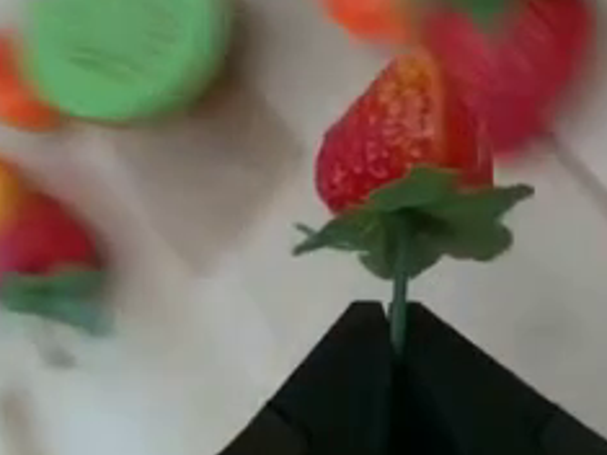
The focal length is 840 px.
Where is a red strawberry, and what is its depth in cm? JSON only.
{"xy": [510, 19], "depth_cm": 14.2}
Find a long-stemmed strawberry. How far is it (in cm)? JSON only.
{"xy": [419, 205], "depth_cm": 10.0}
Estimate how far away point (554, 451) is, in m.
0.066
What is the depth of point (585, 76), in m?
0.161
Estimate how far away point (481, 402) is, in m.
0.075
